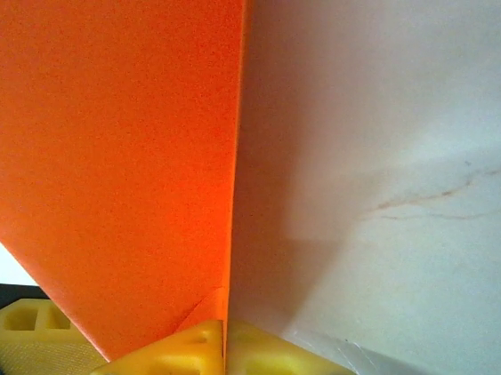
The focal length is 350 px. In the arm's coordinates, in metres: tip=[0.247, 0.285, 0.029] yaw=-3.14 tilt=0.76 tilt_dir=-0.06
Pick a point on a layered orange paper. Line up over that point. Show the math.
Layered orange paper: pixel (87, 115)
Where the gripper would land: (264, 307)
Gap right in the image ≈ -0.036 m
Gap up in the image ≈ 0.056 m
Image right, in the arm's axes = (cos(yaw), sin(yaw)) = (cos(-3.14), sin(-3.14)) = (-1.000, -0.002)
Image up, in the arm's axes = (-sin(yaw), cos(yaw)) = (0.002, -1.000)
Move = gap right · image right + gap up · image up = -0.036 · (-1.000, -0.002) + 0.056 · (0.002, -1.000) = (0.036, -0.056) m
Goal = tip + move = (0.247, 0.285) + (0.036, -0.056) = (0.283, 0.229) m
Length of the move = √(0.036² + (-0.056)²) = 0.067 m
Lined up before moving (within 0.02 m)? 0.067 ≥ 0.02, so no
